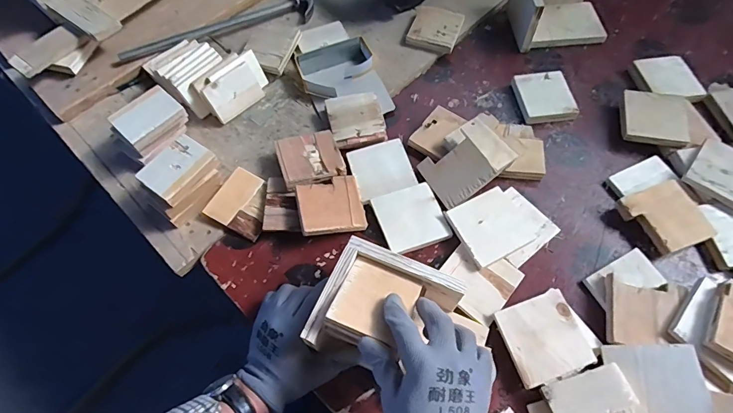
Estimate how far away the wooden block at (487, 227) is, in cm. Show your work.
Endpoints: (464, 245), (525, 210)
Actual size ≈ 9.8 cm
Size in the image = √((525 − 464)² + (245 − 210)²) = 70 px
Focal length ≈ 400 px
Depth = focal length × actual size ÷ size in the image = 400 × 9.8 ÷ 70 = 56.0 cm
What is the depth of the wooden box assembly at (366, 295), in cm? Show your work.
Endpoints: (339, 256), (453, 310)
Actual size ≈ 13.5 cm
Size in the image = √((453 − 339)² + (310 − 256)²) = 126 px
Depth = focal length × actual size ÷ size in the image = 400 × 13.5 ÷ 126 = 42.9 cm
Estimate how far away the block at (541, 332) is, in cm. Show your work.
Endpoints: (532, 298), (567, 376)
Actual size ≈ 10.5 cm
Size in the image = √((567 − 532)² + (376 − 298)²) = 85 px
Depth = focal length × actual size ÷ size in the image = 400 × 10.5 ÷ 85 = 49.4 cm
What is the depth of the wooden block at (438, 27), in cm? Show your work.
Endpoints: (412, 23), (458, 36)
Actual size ≈ 9.0 cm
Size in the image = √((458 − 412)² + (36 − 23)²) = 48 px
Depth = focal length × actual size ÷ size in the image = 400 × 9.0 ÷ 48 = 75.0 cm
